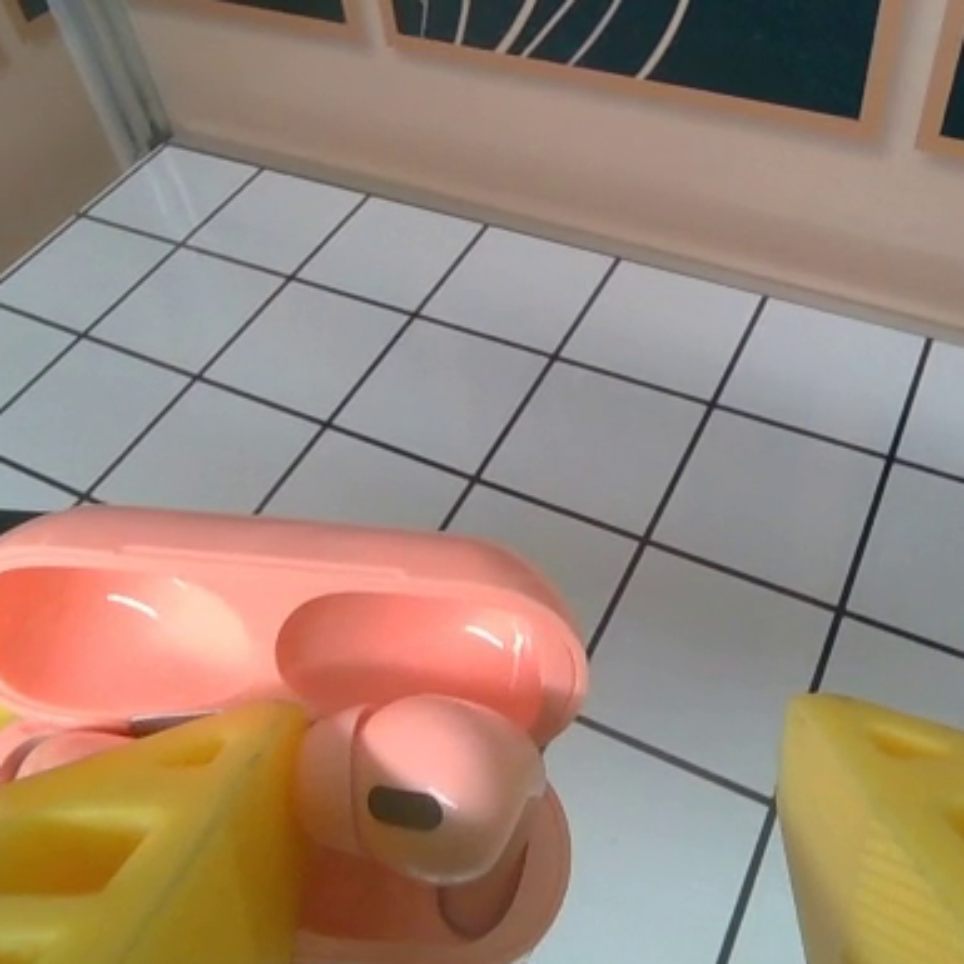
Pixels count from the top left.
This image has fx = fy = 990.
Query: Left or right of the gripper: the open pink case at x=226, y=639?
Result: Left.
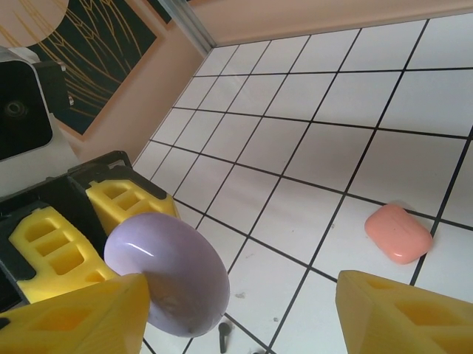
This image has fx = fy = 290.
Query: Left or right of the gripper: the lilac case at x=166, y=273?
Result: Left.
